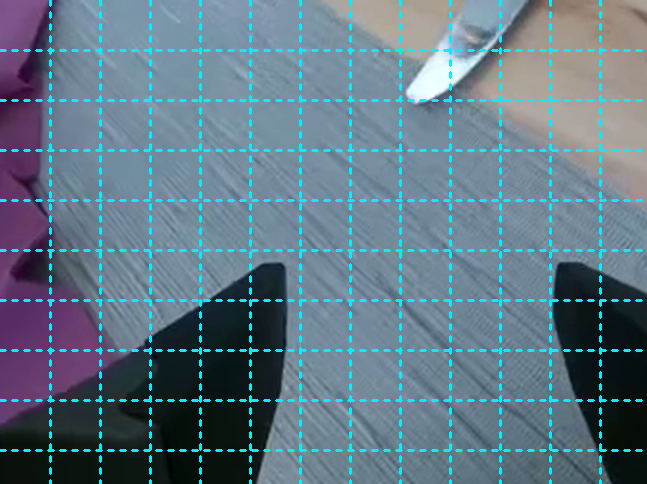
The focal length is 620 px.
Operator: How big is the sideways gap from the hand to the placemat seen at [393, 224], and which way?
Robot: 0.4cm to the left.
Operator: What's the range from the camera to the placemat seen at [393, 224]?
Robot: 19.5cm.
